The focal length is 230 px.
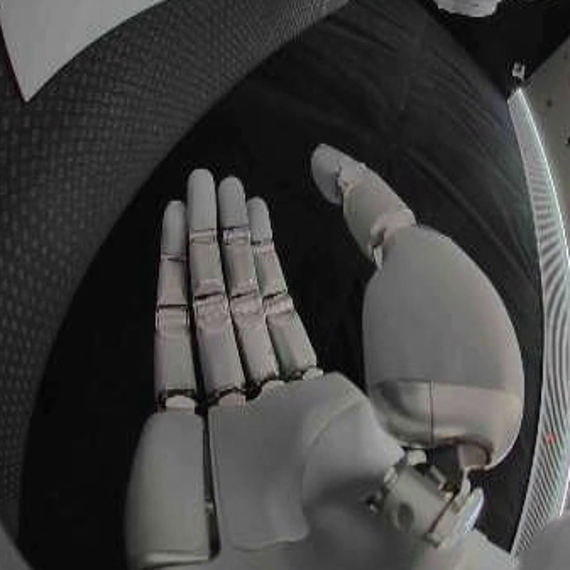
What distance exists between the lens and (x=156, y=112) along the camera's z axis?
191 mm

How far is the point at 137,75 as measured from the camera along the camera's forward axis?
0.142 m

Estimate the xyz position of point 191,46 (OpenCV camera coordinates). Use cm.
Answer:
(-10.5, -18.7, 17.2)

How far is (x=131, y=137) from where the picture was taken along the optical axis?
180 millimetres

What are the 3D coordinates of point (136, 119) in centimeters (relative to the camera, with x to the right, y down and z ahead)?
(-14.9, -11.8, 17.2)

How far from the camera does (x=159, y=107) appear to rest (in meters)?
0.191

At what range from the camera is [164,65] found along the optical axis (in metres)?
0.160

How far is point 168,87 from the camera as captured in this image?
0.602ft

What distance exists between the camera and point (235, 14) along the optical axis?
187 millimetres

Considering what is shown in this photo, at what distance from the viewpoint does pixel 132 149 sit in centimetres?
19.1

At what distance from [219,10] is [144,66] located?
96mm

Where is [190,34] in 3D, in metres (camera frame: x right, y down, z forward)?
(-0.103, -0.188, 0.159)

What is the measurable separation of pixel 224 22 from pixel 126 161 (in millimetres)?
162

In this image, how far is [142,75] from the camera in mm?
147
